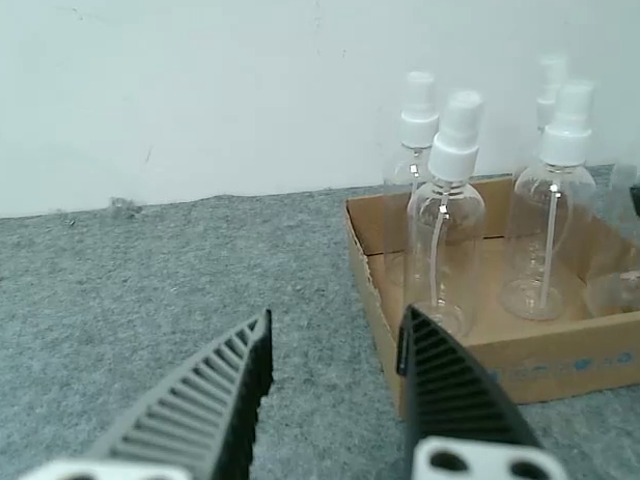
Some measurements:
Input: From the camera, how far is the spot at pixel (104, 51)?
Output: 17.1 inches
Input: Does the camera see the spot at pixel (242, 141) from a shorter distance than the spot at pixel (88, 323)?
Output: no
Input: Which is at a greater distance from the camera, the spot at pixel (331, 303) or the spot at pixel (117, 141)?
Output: the spot at pixel (117, 141)
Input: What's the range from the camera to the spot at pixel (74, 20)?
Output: 16.4 inches
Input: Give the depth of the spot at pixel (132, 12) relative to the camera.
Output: 16.2 inches
